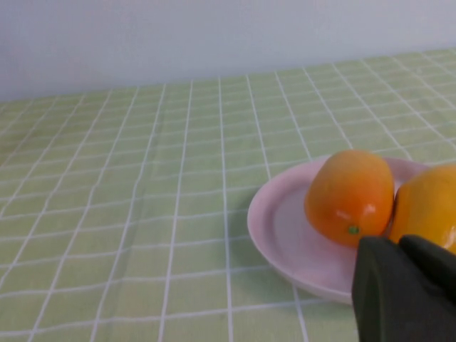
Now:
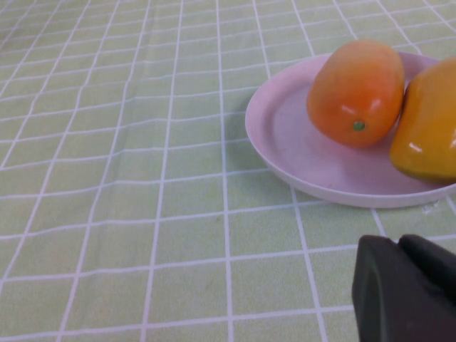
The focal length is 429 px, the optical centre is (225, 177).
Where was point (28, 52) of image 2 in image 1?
[45, 151]
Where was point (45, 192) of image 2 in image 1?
[55, 288]
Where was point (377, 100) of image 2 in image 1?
[370, 207]
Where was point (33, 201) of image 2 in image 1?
[43, 298]
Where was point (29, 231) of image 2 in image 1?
[38, 327]
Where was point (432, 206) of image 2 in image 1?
hidden
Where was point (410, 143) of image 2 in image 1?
hidden
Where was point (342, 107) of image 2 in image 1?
[337, 212]
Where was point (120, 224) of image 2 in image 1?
[126, 322]
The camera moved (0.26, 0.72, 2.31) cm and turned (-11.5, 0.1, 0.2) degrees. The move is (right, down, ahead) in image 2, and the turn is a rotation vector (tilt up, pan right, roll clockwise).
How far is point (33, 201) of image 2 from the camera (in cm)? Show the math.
Match in image 1: (43, 298)
Lens distortion: small
With the camera's turn undone = (43, 298) rotated by (11.5, -0.1, -0.2) degrees = (49, 210)
Disparity in x = 49 − 33 = 16 px
Pixels from centre = 49 − 225 = -176 px
Depth = (focal length × move right − pixels from centre × move ahead) / disparity = (429 × 0.26 − (-176) × 2.31) / 16 = (111.54 − (-406.56)) / 16 = 518.1 / 16 = 32.4 cm
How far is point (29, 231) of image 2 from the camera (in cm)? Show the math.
Match in image 1: (38, 327)
Lens distortion: small
With the camera's turn undone = (38, 327) rotated by (11.5, -0.1, -0.2) degrees = (46, 236)
Disparity in x = 46 − 29 = 17 px
Pixels from centre = 46 − 225 = -179 px
Depth = (focal length × move right − pixels from centre × move ahead) / disparity = (429 × 0.26 − (-179) × 2.31) / 17 = (111.54 − (-413.49)) / 17 = 525.03 / 17 = 30.9 cm
